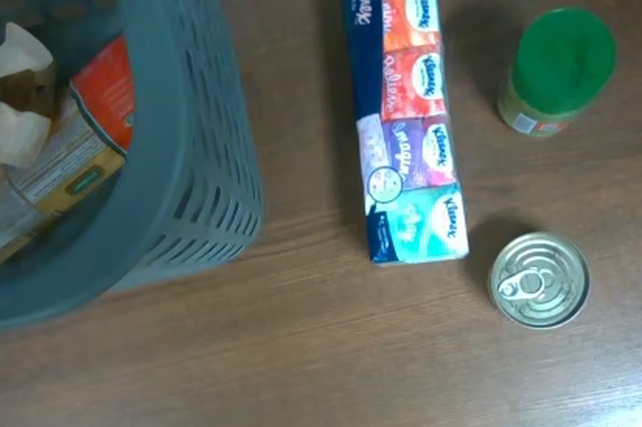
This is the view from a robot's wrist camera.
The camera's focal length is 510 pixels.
Input: After a quarter turn to the left, which edge would the green-lidded jar be closer to, the bottom or top?
Output: top
Input: Taking min over x of the image's centre point and the green-lidded jar, which would be picked, the centre or the object?
Output: the centre
